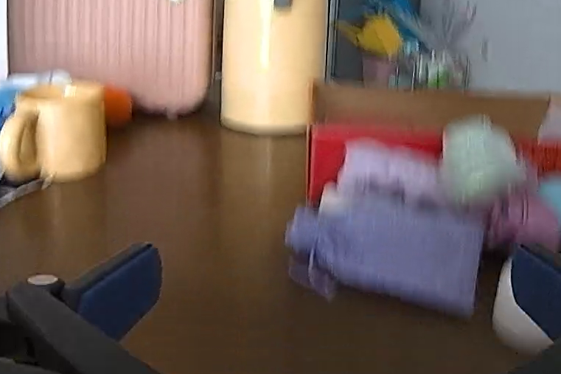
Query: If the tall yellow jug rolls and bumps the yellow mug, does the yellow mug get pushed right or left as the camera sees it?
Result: Left.
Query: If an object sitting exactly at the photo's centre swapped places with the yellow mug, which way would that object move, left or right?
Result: Left.
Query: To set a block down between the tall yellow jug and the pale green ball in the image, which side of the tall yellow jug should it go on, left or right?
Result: Right.
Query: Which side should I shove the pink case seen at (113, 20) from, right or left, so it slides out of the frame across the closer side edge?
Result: Right.
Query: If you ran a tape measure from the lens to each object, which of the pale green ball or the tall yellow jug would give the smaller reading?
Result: The pale green ball.
